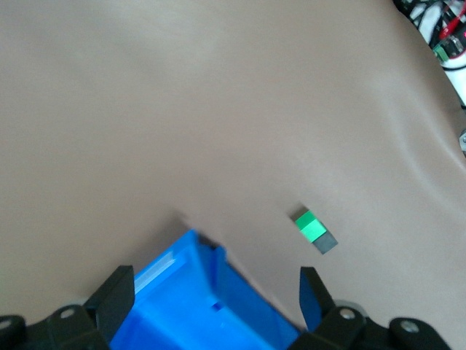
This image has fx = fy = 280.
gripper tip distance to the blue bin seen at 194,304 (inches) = 17.5
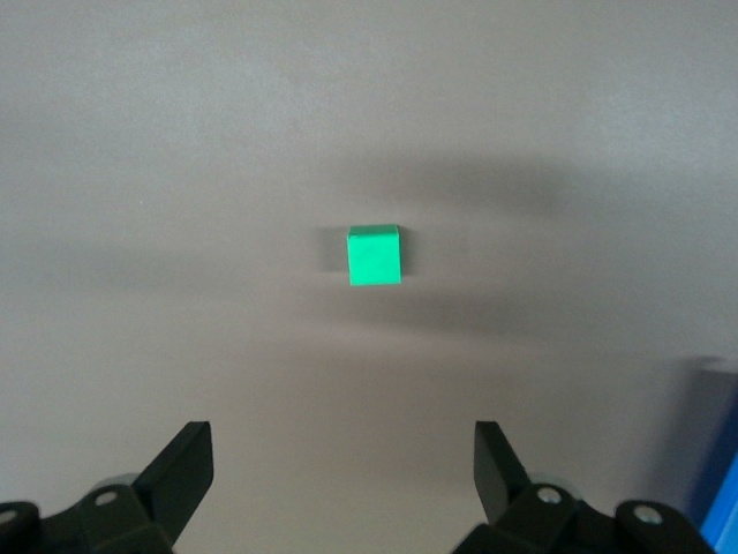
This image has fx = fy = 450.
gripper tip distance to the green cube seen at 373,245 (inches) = 6.1
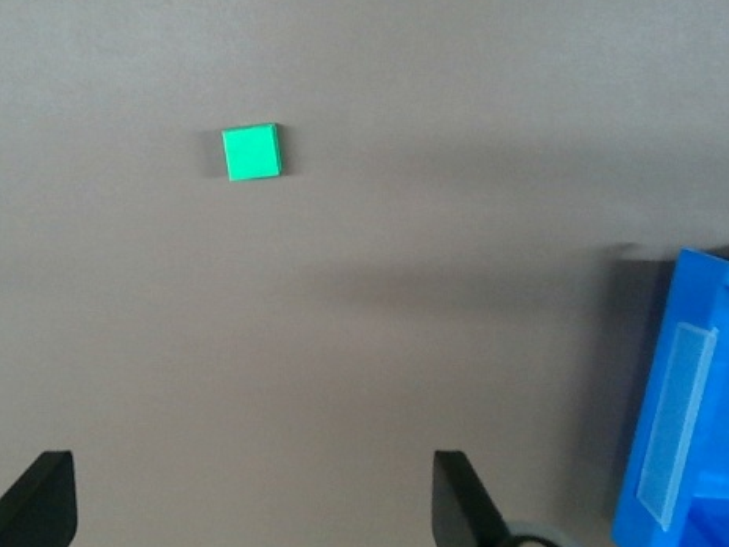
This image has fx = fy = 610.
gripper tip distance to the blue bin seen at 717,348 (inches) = 14.6
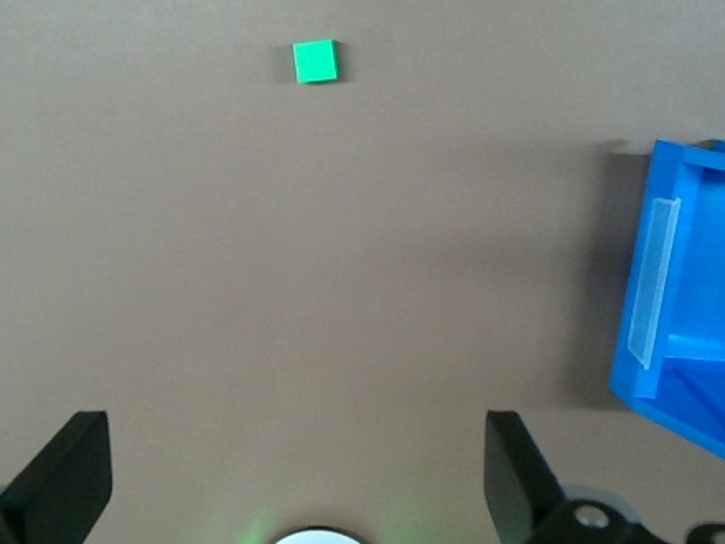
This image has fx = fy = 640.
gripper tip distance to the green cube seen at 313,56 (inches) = 17.4
